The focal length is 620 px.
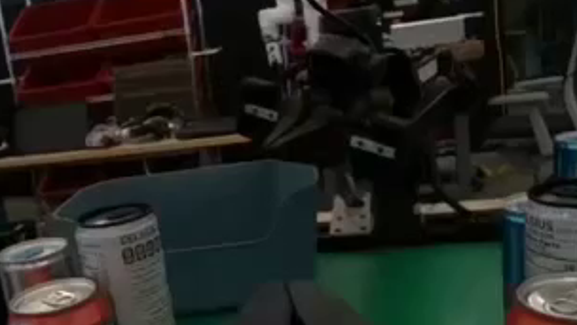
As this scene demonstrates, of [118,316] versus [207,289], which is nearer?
[118,316]

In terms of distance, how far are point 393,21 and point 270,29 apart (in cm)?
71.1

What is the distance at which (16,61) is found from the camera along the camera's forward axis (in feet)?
12.587

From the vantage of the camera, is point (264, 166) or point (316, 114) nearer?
point (316, 114)

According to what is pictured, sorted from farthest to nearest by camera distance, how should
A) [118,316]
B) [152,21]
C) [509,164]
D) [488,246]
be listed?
[152,21] > [509,164] > [488,246] > [118,316]

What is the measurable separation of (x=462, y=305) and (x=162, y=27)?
3.389 metres

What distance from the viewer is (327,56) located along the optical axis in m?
0.609

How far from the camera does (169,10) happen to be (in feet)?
12.255

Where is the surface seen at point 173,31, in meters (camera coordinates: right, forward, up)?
(-0.692, 3.682, 0.779)

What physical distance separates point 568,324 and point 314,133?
0.348m

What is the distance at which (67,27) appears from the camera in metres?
3.791

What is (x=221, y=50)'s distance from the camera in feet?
12.331

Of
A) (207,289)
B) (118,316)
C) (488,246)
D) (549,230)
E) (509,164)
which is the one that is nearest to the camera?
(549,230)

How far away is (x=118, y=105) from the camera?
334.2 centimetres

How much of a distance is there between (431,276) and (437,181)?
17.3 cm

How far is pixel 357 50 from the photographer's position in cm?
61.8

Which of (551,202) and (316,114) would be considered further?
(316,114)

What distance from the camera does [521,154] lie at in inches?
120.11

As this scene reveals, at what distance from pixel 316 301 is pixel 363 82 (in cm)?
56.0

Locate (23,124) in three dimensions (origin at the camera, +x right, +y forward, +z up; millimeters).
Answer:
(-1238, 2778, 179)

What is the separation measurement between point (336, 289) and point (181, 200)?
0.762ft

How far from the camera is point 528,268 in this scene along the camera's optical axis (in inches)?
14.06

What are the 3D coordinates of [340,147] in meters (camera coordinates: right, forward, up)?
(0.051, 0.626, 0.014)
